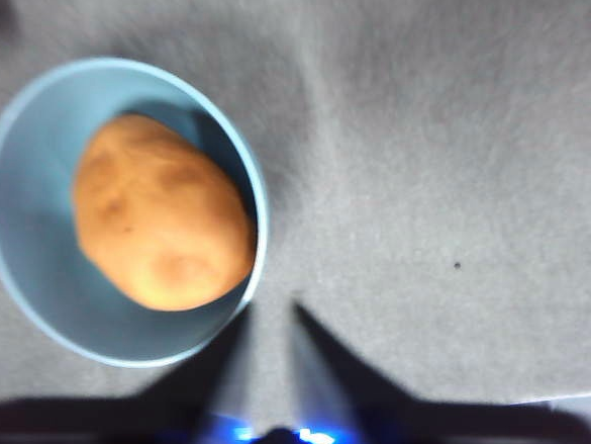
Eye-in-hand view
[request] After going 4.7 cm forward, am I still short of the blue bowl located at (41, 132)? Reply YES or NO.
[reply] YES
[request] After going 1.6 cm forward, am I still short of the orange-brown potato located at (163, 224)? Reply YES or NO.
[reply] YES
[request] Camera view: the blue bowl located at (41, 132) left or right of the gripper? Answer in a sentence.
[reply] To center on the blue bowl located at (41, 132), the arm must translate left.
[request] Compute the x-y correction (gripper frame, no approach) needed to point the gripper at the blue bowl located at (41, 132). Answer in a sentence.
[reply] Move the gripper 9.8 cm to the left and 3.8 cm up.
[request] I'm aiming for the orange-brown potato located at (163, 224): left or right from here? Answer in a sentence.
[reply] For alignment with the orange-brown potato located at (163, 224), the direction of travel is left.
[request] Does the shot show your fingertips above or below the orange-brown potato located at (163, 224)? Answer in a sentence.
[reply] In the shot, the fingertips are below the orange-brown potato located at (163, 224).
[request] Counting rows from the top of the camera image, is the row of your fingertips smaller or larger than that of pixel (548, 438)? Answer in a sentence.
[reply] The row number is smaller for the fingertips.
